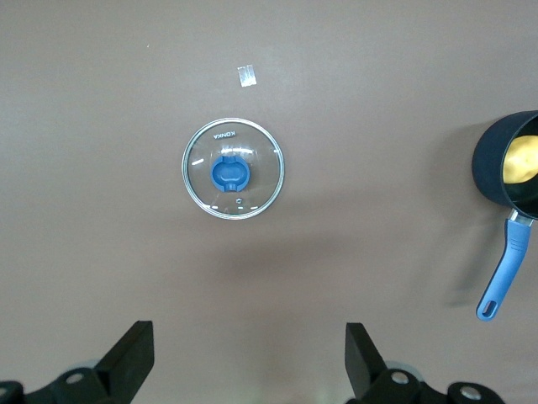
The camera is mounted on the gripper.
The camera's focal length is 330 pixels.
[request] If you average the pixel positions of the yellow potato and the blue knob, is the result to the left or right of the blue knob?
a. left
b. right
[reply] b.
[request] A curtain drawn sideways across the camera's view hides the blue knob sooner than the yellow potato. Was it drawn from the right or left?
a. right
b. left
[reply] b.
